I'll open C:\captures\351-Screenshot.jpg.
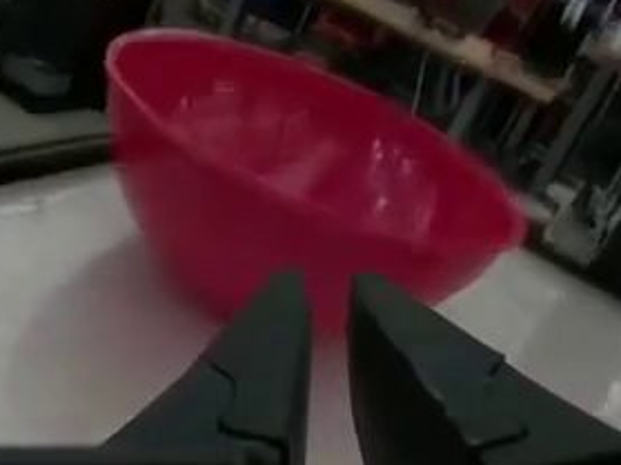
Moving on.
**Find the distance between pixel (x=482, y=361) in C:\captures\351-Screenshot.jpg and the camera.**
Around 8 cm

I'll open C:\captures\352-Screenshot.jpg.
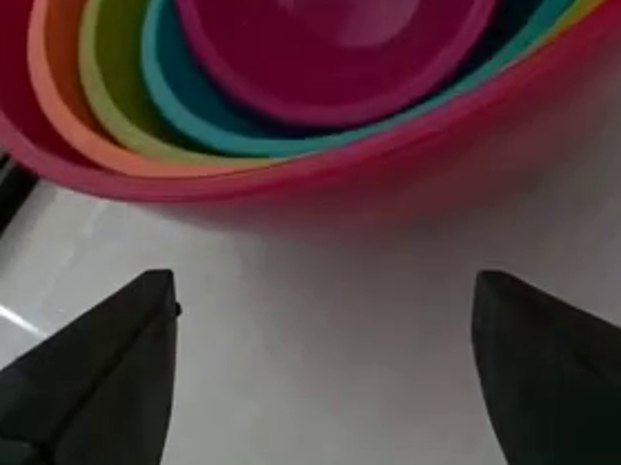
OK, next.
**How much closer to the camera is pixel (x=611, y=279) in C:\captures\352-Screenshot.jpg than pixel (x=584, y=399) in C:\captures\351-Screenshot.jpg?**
27 cm

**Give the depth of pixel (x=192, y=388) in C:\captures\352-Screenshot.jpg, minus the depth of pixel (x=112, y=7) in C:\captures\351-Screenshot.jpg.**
-218 cm

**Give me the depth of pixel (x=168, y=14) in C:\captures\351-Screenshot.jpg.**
Around 366 cm

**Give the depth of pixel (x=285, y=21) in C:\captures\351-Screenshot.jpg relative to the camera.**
Around 342 cm

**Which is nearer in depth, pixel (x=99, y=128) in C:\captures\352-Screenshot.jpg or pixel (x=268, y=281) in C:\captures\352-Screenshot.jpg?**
Pixel (x=99, y=128) in C:\captures\352-Screenshot.jpg

